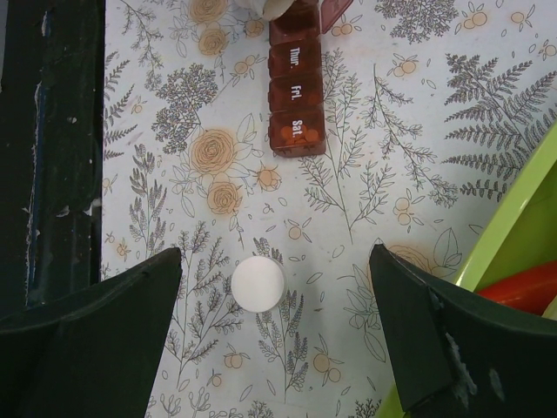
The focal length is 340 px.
- From the camera, how far is the spot at pixel <52, 326>?
- About 68 mm
- For this image, determine the depth of the spot at pixel <156, 325>.
- About 120 mm
- What's the range from the camera to the spot at pixel <197, 366>?
- About 245 mm
